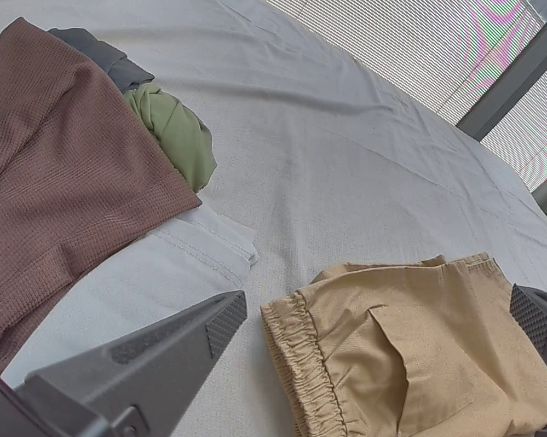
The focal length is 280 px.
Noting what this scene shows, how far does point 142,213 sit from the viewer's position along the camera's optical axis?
0.21 metres

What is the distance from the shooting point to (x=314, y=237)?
1.074 ft

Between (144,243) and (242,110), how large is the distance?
0.26 meters

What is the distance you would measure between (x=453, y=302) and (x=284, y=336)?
244 millimetres

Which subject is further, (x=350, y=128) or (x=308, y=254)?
(x=350, y=128)

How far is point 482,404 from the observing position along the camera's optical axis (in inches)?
8.98

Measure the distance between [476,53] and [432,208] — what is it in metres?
1.04

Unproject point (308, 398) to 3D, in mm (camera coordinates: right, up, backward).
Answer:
(16, -123, -185)

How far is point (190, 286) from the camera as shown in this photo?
0.701ft

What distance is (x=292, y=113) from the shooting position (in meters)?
0.46

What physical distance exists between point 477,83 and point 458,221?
1.03 m

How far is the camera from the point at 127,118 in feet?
0.76

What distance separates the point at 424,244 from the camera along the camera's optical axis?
40.2 cm

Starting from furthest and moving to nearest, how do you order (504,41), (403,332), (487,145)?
1. (487,145)
2. (504,41)
3. (403,332)

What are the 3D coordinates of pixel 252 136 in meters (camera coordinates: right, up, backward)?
(-0.031, 0.108, -0.382)

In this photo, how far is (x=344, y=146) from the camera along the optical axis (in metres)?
0.47

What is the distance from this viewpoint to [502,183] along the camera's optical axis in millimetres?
852

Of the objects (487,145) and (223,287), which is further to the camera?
(487,145)

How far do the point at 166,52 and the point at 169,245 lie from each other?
0.33 meters

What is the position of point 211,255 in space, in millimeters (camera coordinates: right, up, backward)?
(-48, -29, -234)

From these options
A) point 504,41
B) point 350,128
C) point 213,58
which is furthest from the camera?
point 504,41

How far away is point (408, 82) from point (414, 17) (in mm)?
311

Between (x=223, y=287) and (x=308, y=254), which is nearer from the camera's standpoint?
(x=223, y=287)
